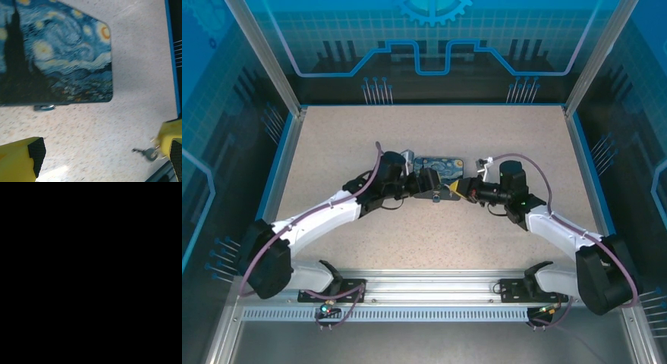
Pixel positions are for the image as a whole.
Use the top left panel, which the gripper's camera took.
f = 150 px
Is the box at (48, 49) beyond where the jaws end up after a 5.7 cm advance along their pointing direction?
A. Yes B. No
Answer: A
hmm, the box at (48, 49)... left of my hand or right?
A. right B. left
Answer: B
